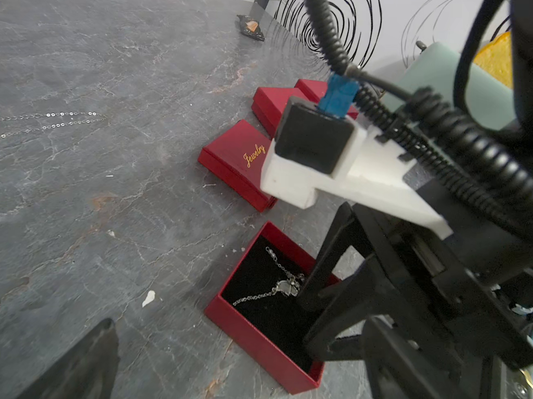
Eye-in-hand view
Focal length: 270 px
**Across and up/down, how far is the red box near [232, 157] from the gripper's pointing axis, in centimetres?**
Move the gripper 0.7 cm left and 2.8 cm down.

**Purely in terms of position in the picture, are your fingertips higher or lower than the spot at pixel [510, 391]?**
The fingertips are higher in the picture.

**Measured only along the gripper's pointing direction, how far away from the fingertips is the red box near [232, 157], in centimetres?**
Around 20.0 cm forward.

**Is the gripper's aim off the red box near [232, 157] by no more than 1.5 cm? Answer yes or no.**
No

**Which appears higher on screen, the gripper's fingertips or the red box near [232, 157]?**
The red box near [232, 157] is higher in the frame.

